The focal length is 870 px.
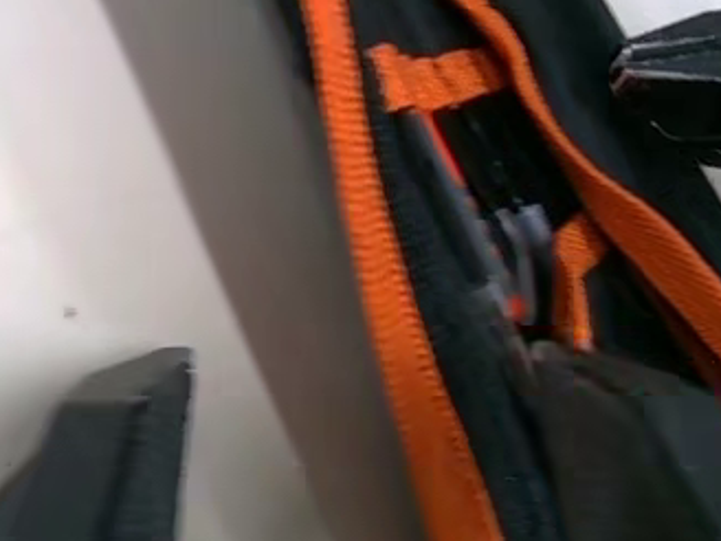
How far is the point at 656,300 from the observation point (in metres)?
0.17

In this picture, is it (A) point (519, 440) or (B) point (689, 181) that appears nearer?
(A) point (519, 440)

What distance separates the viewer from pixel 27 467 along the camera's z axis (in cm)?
7.0

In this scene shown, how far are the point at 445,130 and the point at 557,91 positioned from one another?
36mm

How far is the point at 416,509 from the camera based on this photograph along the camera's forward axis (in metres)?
0.12

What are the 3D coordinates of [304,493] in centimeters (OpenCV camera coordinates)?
(-0.7, 2.9, 11.2)

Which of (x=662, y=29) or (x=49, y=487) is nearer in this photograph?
(x=49, y=487)

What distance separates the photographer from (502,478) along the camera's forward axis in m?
0.11

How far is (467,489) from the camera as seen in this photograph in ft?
0.36

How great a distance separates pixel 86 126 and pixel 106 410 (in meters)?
0.05

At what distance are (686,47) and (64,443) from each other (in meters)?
0.15

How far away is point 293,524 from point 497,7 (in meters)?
0.10

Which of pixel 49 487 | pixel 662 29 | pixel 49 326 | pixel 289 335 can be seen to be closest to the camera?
pixel 49 487

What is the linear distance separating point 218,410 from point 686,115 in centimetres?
12.1

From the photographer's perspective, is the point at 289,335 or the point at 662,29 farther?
the point at 662,29

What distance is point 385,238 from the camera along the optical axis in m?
0.11

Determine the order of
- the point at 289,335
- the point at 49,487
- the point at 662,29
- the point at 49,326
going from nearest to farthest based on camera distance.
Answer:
the point at 49,487, the point at 49,326, the point at 289,335, the point at 662,29

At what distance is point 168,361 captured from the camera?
96mm

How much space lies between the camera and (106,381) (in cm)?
8.8

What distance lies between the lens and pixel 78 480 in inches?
2.67

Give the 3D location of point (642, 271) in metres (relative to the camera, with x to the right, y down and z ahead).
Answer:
(0.054, 0.000, 0.173)

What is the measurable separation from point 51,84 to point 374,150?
0.04 metres

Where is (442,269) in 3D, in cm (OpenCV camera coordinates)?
(1.0, 0.0, 11.3)
